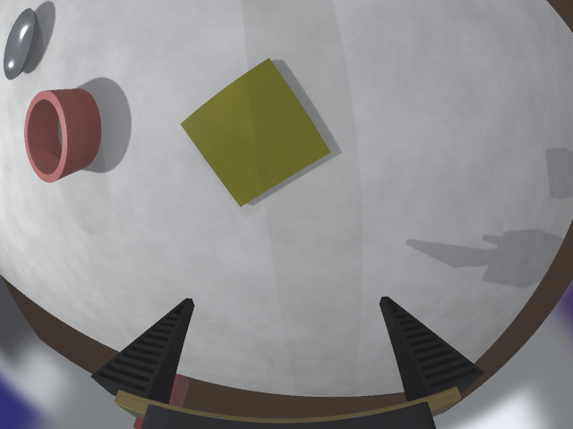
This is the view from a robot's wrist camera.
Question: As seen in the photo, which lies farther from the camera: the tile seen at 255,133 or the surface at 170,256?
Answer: the surface at 170,256

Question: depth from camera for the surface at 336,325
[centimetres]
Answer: 27.3 cm

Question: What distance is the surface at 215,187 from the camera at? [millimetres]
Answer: 202 mm

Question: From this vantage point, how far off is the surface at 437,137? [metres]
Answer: 0.175 m

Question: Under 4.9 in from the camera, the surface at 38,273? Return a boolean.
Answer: false

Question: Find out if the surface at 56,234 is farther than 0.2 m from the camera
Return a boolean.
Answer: true

